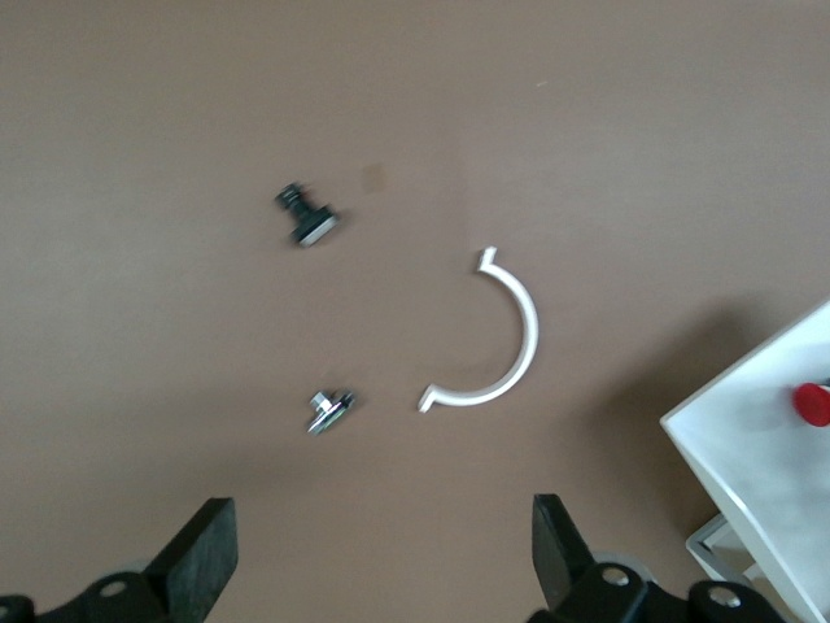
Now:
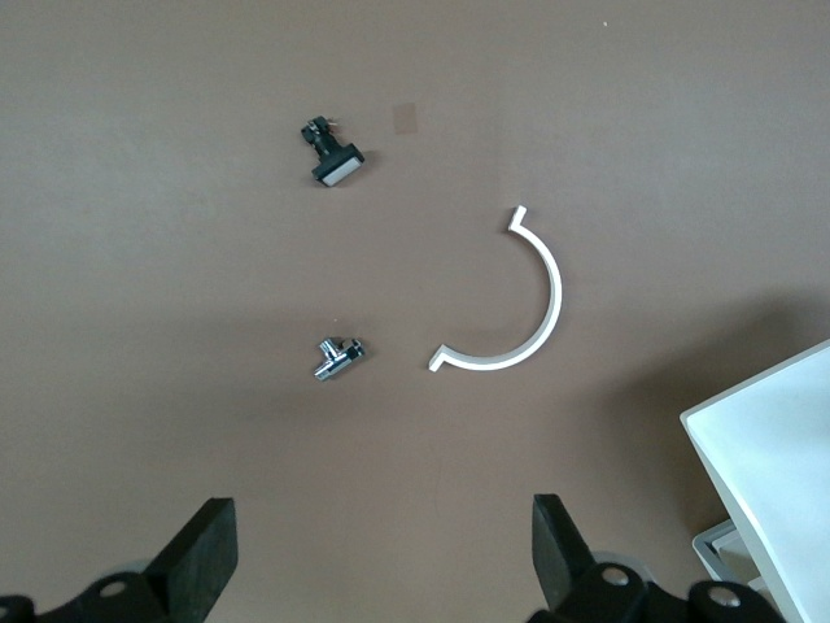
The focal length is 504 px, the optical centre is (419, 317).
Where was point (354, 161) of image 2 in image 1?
[329, 221]
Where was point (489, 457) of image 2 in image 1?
[487, 488]
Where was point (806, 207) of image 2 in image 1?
[733, 223]
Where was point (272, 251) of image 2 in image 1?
[257, 313]
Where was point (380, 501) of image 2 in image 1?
[386, 549]
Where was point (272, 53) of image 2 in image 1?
[242, 129]
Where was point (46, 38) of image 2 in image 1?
[16, 132]
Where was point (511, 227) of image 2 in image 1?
[481, 268]
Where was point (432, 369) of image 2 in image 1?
[423, 409]
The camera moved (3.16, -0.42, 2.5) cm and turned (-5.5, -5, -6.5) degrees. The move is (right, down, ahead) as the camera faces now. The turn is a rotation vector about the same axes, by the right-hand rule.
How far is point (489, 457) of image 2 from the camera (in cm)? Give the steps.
Match in image 1: (487, 488)
Lens distortion: small
Corrected for the turn = (487, 488) rotated by (5.5, 5, 6.5) degrees = (513, 447)
Parallax in x = 513 − 489 = 24 px
Pixels from centre = 513 − 419 = 94 px
Depth = (focal length × move right − pixels from centre × move ahead) ÷ parallax = (504 × 3.16 − 94 × 2.5) ÷ 24 = (1592.64 − 235) ÷ 24 = 1357.64 ÷ 24 = 56.6 cm
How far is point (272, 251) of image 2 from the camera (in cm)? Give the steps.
Match in image 1: (257, 313)
Lens distortion: small
Corrected for the turn = (257, 313) rotated by (5.5, 5, 6.5) degrees = (307, 250)
Parallax in x = 307 − 272 = 35 px
Pixels from centre = 307 − 419 = -112 px
Depth = (focal length × move right − pixels from centre × move ahead) ÷ parallax = (504 × 3.16 − (-112) × 2.5) ÷ 35 = (1592.64 − (-280)) ÷ 35 = 1872.64 ÷ 35 = 53.5 cm
